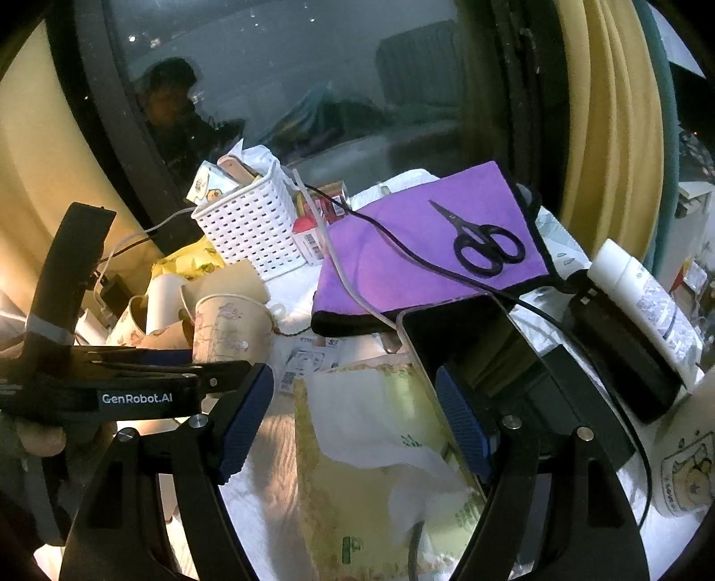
1. Compute the depth of point column 503, row 172 in camera coordinates.
1: 0.110 m
2: 0.051 m
3: 0.239 m
3: 0.239 m
2. i need the depth for point column 174, row 261
1: 1.169 m
2: 0.307 m
3: 2.280 m
4: 0.599 m
2: 0.307 m
3. Distance, point column 511, row 187 to point column 442, row 185?
1: 0.040 m
2: 0.076 m
2: 0.076 m
4. What's the as-the-crow-flies distance from point column 264, row 253 to point column 147, row 313?
1: 0.128 m
2: 0.183 m
3: 0.089 m
2: 0.183 m
5. the camera and point column 417, row 115 less than 1 m apart?
1: Yes
2: No
1: Yes
6. Depth reading at point column 147, row 313?
1: 0.484 m
2: 0.285 m
2: 0.285 m
7. I'd like to know which is nearer the camera: point column 511, row 187 or point column 442, row 185.
1: point column 511, row 187
2: point column 442, row 185
1: point column 511, row 187
